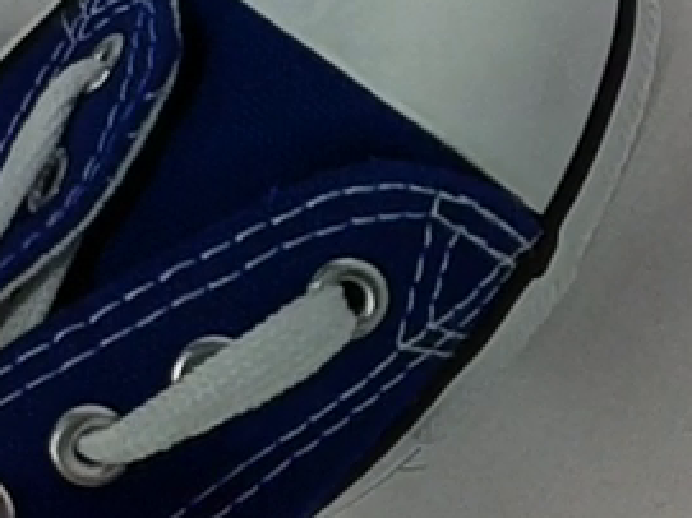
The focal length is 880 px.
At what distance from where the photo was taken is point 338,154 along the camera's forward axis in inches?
4.03

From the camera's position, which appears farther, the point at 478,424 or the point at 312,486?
the point at 478,424

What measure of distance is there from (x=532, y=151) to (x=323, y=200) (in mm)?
28

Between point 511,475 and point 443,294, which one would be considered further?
point 511,475

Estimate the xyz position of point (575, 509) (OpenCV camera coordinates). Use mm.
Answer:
(36, 41, 135)

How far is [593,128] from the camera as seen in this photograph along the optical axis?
0.363ft

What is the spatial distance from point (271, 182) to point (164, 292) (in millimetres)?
18

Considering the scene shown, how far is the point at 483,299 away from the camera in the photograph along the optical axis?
0.353ft

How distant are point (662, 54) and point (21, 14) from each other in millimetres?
121

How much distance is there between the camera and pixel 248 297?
9.7 centimetres

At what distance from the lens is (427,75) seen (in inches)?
4.07

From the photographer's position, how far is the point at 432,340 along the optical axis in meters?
0.105

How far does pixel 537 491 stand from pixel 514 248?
5.0 centimetres

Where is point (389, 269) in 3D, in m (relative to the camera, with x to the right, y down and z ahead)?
(0.005, 0.001, 0.100)

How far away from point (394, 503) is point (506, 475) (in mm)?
18

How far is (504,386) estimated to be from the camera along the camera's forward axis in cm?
13.9

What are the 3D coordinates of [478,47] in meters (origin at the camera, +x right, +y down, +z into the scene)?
(0.016, -0.026, 0.104)

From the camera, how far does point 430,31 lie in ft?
0.343

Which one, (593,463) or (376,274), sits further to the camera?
(593,463)

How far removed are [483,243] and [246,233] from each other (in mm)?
28

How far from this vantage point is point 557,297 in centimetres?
13.9
